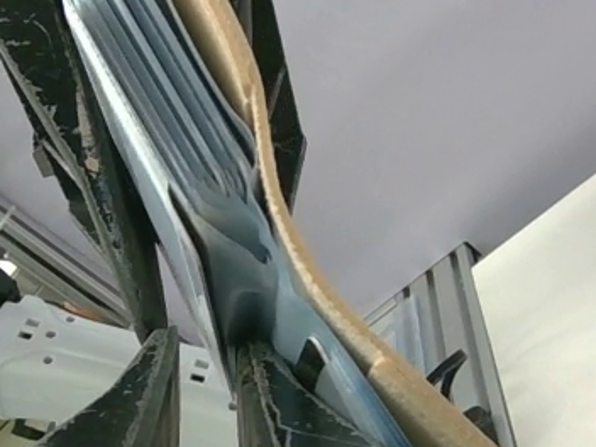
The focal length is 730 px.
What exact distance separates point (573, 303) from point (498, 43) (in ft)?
0.731

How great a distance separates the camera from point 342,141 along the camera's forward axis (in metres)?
0.681

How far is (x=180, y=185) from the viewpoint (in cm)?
14.2

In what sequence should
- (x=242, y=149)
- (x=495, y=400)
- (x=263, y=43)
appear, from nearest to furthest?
(x=242, y=149) → (x=263, y=43) → (x=495, y=400)

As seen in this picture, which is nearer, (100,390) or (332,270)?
(100,390)

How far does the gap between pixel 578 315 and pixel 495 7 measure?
0.253 meters

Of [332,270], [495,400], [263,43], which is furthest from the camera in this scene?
[332,270]

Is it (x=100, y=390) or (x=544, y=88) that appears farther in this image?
(x=544, y=88)

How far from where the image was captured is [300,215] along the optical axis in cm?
72.5

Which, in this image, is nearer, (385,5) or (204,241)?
(204,241)

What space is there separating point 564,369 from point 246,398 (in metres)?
0.454

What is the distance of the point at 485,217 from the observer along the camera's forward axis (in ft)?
2.342

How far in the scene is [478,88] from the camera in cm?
65.0

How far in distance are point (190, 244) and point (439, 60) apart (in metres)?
0.533

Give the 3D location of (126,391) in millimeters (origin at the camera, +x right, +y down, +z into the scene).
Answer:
(-25, 24, 103)

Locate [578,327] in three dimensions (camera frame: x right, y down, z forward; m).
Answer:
(0.193, 0.073, 0.532)

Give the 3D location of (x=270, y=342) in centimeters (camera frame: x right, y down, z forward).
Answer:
(-0.6, 2.3, 14.3)

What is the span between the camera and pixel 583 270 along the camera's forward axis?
567 millimetres

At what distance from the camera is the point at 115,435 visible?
0.086 meters

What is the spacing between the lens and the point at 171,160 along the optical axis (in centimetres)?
14.3

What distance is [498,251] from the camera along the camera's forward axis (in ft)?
2.193

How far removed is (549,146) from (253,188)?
1.913 feet

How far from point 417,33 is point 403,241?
0.671ft
